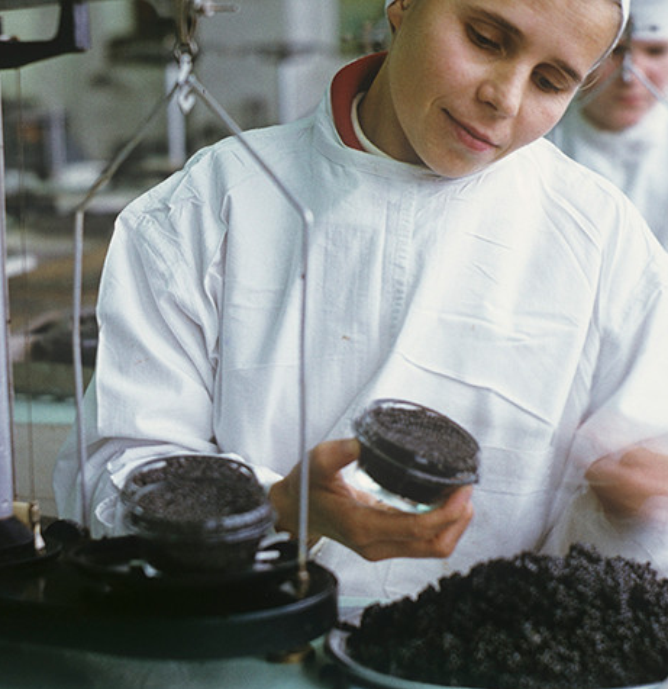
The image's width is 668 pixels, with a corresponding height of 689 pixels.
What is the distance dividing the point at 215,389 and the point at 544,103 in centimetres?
39

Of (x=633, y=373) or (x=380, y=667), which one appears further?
(x=633, y=373)

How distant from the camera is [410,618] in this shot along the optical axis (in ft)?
3.51

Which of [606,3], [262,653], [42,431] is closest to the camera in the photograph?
[262,653]

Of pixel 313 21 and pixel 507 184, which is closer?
pixel 507 184

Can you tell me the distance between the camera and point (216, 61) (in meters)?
7.27

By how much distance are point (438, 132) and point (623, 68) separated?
1.22 metres

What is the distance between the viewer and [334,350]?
1369 millimetres

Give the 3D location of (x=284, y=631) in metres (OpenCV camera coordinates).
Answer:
(-0.03, 0.19, 0.98)

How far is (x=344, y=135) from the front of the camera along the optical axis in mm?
1399

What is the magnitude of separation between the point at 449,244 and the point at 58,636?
1.81 feet

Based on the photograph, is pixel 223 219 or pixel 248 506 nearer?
pixel 248 506

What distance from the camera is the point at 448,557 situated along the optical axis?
4.40 ft

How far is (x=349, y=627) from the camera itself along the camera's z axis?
111cm

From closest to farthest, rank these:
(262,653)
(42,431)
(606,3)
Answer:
(262,653) → (606,3) → (42,431)

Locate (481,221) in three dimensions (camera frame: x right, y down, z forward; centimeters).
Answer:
(14, -11, 139)

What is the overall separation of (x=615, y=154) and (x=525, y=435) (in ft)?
4.56

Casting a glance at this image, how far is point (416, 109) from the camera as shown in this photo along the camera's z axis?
51.5 inches

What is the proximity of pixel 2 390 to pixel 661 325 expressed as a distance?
0.61 meters

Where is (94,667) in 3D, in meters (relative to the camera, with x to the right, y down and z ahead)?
(-0.17, 0.23, 1.07)

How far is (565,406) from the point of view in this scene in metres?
1.40

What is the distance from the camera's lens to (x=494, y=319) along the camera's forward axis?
4.51 feet

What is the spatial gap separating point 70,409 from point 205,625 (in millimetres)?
929
